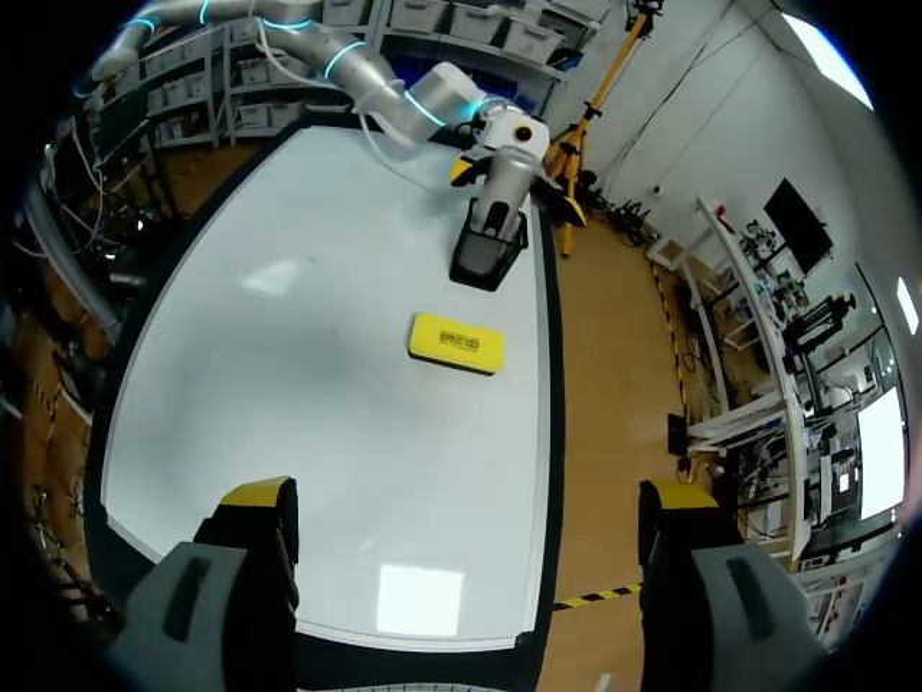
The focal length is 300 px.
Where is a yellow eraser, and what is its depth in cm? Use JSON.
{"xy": [440, 339], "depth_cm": 34.2}
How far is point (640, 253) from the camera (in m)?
2.140
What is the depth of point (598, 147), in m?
1.850
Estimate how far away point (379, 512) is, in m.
0.266
